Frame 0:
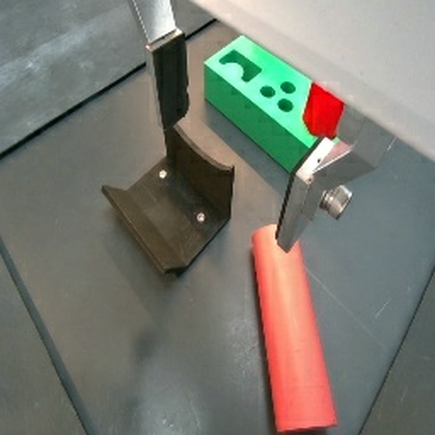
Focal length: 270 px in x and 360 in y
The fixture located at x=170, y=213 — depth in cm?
34.0 centimetres.
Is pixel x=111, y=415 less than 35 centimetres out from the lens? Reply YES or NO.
YES.
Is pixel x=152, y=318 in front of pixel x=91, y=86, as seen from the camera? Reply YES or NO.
YES.
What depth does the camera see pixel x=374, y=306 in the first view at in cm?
29.6 centimetres.
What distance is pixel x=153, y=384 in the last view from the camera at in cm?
26.1 centimetres.
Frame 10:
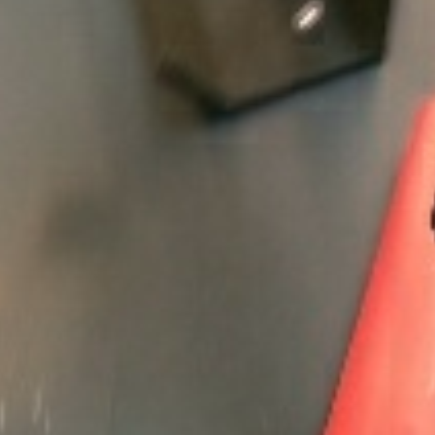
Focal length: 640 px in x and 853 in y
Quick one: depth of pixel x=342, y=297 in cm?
24.7 centimetres.
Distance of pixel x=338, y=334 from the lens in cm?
24.2 centimetres.
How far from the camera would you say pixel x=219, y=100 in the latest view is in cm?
27.8 centimetres.
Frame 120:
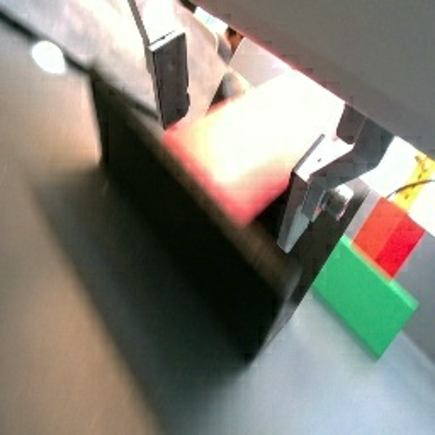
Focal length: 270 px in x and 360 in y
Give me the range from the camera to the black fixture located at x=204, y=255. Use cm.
10.5 centimetres.
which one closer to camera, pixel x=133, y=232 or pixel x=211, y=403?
Pixel x=211, y=403.
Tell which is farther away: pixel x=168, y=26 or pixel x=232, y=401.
Pixel x=168, y=26.
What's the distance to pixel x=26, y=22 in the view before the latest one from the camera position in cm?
32.1 centimetres.
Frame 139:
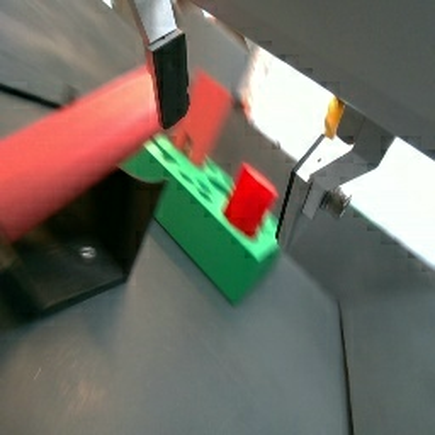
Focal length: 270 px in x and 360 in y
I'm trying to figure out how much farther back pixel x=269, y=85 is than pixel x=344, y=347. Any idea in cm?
30.4 centimetres.
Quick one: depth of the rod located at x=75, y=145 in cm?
17.6 centimetres.
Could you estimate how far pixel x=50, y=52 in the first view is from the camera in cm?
41.0 centimetres.
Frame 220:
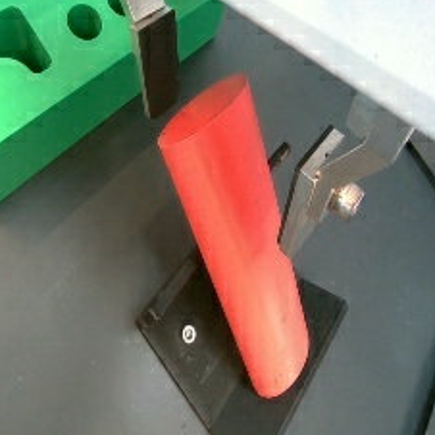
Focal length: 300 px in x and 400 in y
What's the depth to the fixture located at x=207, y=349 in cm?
21.8 centimetres.
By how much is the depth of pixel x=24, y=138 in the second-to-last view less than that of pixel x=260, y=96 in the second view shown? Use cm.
11.8 centimetres.
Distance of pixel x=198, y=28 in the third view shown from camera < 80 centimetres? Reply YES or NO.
YES.
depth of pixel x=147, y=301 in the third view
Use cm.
9.6 centimetres.
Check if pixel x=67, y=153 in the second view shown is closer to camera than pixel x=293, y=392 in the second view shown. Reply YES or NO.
NO.
